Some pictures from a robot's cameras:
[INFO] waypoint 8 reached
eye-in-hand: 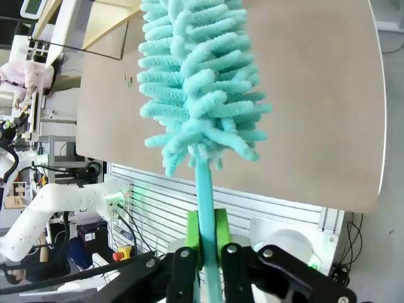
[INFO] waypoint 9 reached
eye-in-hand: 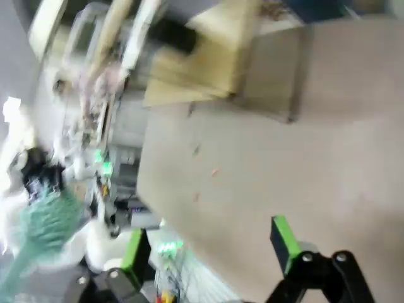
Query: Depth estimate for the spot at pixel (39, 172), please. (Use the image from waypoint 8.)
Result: 2.071 m
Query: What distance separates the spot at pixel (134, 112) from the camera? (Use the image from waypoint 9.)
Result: 2.749 m
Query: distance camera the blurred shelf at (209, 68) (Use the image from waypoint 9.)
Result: 0.363 m
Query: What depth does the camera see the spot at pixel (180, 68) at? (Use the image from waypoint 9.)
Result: 0.459 m
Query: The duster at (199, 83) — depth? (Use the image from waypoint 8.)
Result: 0.104 m
